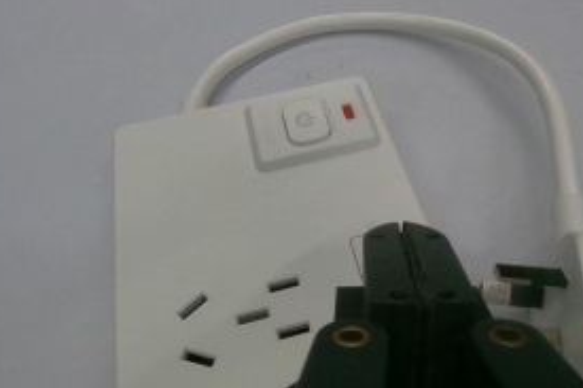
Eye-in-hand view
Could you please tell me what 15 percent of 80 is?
15 percent of 80 is 12.
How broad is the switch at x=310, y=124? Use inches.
0.5 inches
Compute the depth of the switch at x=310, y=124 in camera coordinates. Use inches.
5.6 inches
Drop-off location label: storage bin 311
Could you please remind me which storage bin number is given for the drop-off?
Bin 311
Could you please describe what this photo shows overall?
A white power strip with a power button, a small red indicator and several socket slots lies on a plain pale surface, with a thick white cable curving from its top. Dark gripper jaws reach in from the bottom right, near a white item with dark prongs at the right edge.
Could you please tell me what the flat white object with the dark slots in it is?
It is a power strip with socket openings.
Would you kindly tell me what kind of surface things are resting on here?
A plain, pale greyish surface
